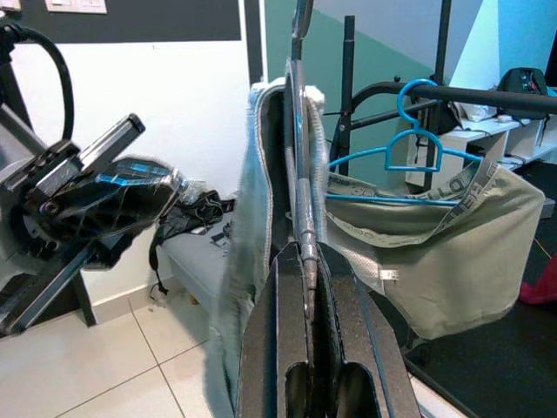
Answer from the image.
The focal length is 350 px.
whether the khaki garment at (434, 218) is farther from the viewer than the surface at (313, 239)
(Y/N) Y.
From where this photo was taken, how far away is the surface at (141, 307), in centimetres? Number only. 148.0
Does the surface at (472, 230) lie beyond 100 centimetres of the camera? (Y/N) N.
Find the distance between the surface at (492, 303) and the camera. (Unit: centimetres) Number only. 46.8
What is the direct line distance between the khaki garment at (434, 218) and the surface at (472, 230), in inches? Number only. 2.0
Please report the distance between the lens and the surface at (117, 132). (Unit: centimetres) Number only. 20.2
